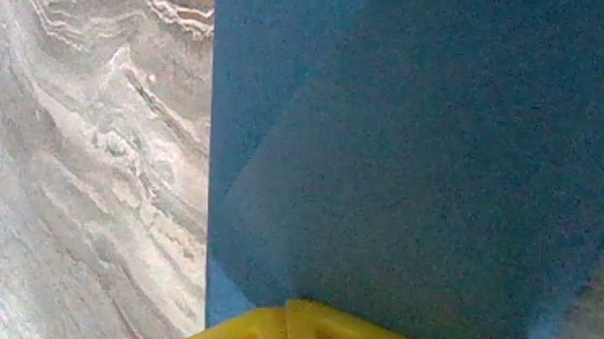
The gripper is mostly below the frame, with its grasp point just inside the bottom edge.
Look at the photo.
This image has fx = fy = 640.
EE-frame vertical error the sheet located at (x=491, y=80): 2 inches up
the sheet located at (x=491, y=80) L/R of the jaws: right
